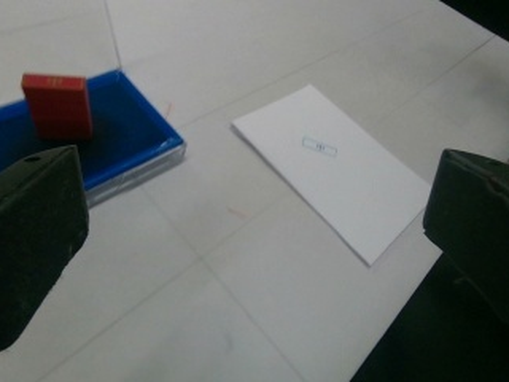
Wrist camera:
> width of the red block in cm? Round it.
3 centimetres
> Which one's nearer, the red block or the blue tray?
The red block
